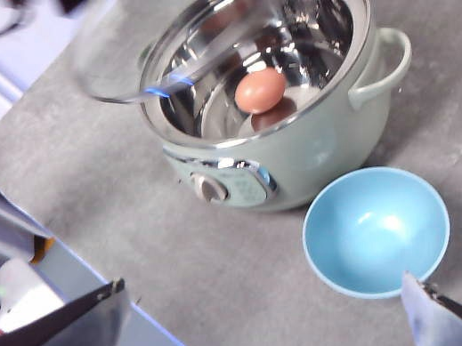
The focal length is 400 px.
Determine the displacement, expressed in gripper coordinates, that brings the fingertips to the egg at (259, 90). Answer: Left 1.0 cm, up 4.0 cm and forward 32.5 cm.
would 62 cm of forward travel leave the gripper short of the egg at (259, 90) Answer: No.
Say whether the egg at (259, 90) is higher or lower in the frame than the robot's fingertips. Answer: Higher.
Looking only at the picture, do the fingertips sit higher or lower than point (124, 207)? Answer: Lower.
